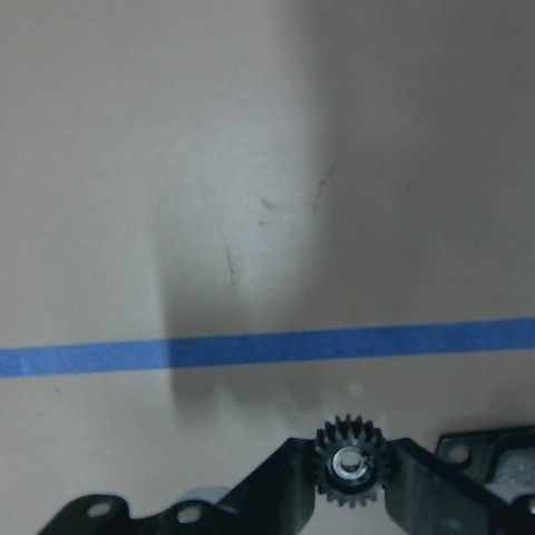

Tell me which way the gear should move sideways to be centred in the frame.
left
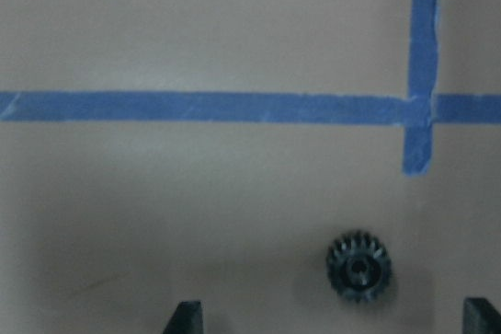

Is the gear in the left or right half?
right
